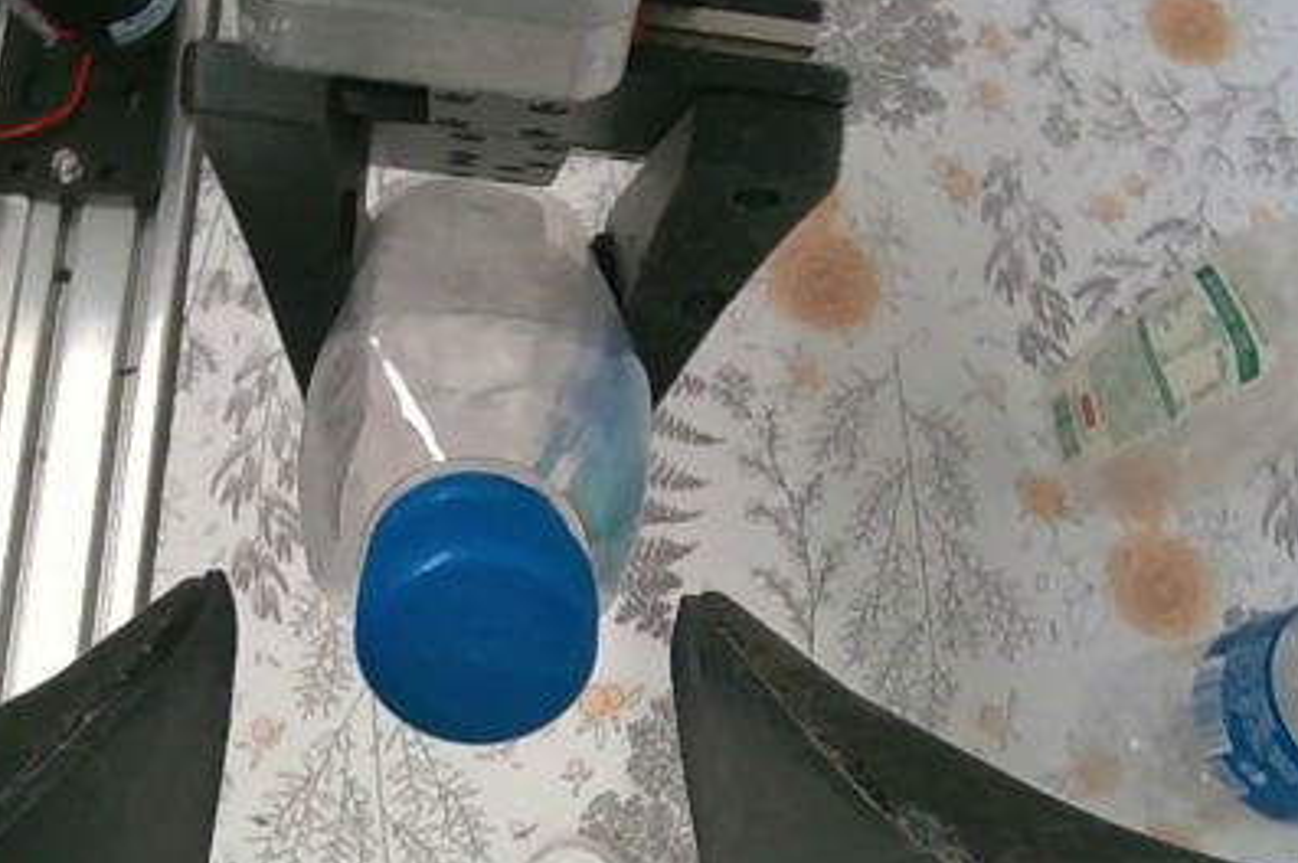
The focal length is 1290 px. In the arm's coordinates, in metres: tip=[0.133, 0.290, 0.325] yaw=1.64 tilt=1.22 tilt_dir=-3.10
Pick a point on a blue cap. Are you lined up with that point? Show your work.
Blue cap: at (478, 596)
Spot straight below the gripper: (449, 627)
Offset right in the picture ≈ 0.003 m
Offset up in the picture ≈ 0.004 m
Picture right, in the arm's axes = (cos(yaw), sin(yaw)) = (cos(1.64), sin(1.64)) = (-0.069, 0.998)
Picture up, in the arm's axes = (-sin(yaw), cos(yaw)) = (-0.998, -0.069)
Move = offset right * picture right + offset up * picture up = 0.003 * (-0.069, 0.998) + 0.004 * (-0.998, -0.069) = (-0.004, 0.003) m
Target = tip + move = (0.133, 0.290) + (-0.004, 0.003) = (0.129, 0.293) m
Length of the move = sqrt((-0.004)^2 + 0.003^2) = 0.005 m
Lined up (within 0.02 m)? 0.005 < 0.02, so yes
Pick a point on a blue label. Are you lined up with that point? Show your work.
Blue label: at (1250, 743)
Spot straight below the gripper: (449, 627)
Offset right in the picture ≈ 0.246 m
Offset up in the picture ≈ 0.016 m, ignoring height (the point only appears below the landing spot because of the viewpoint)
Picture right, in the arm's axes = (cos(yaw), sin(yaw)) = (cos(1.64), sin(1.64)) = (-0.069, 0.998)
Picture up, in the arm's axes = (-sin(yaw), cos(yaw)) = (-0.998, -0.069)
Move = offset right * picture right + offset up * picture up = 0.246 * (-0.069, 0.998) + 0.016 * (-0.998, -0.069) = (-0.033, 0.244) m
Target = tip + move = (0.133, 0.290) + (-0.033, 0.244) = (0.100, 0.534) m
Length of the move = sqrt((-0.033)^2 + 0.244^2) = 0.246 m
Lined up (within 0.02 m)? 0.246 >= 0.02, so no
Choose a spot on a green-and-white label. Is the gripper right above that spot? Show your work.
Green-and-white label: at (1191, 344)
Spot straight below the gripper: (449, 627)
Offset right in the picture ≈ 0.249 m
Offset up in the picture ≈ 0.141 m
Picture right, in the arm's axes = (cos(yaw), sin(yaw)) = (cos(1.64), sin(1.64)) = (-0.069, 0.998)
Picture up, in the arm's axes = (-sin(yaw), cos(yaw)) = (-0.998, -0.069)
Move = offset right * picture right + offset up * picture up = 0.249 * (-0.069, 0.998) + 0.141 * (-0.998, -0.069) = (-0.158, 0.239) m
Target = tip + move = (0.133, 0.290) + (-0.158, 0.239) = (-0.025, 0.529) m
Length of the move = sqrt((-0.158)^2 + 0.239^2) = 0.287 m
Lined up (within 0.02 m)? 0.287 >= 0.02, so no
